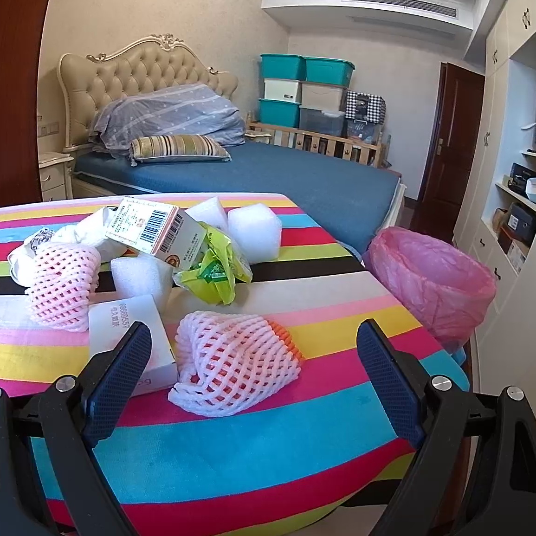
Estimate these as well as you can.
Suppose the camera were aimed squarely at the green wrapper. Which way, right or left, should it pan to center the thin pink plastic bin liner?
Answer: right
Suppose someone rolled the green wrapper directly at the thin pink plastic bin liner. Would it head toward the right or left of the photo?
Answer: right
